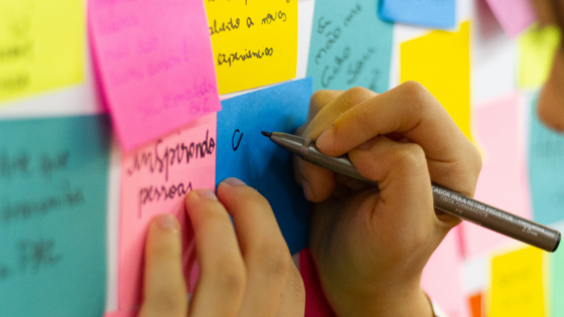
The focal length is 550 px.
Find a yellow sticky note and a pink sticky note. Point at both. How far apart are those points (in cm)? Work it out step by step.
Yellow sticky note: pixel (442, 69), depth ≈ 31.8 cm
Pink sticky note: pixel (160, 195), depth ≈ 19.4 cm
Difference across the image ≈ 15.2 cm
Depth difference = 31.8 - 19.4 = 12.4 cm
Total distance = sqrt(difference across the image^2 + depth difference^2) = sqrt(15.2^2 + 12.4^2) = 19.6 cm
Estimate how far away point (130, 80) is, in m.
0.18
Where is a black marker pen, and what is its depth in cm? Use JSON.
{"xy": [440, 196], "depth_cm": 23.3}
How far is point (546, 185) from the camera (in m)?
0.40
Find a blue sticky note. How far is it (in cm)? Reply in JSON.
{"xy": [264, 152], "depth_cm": 23.5}
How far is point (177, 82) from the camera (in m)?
0.19
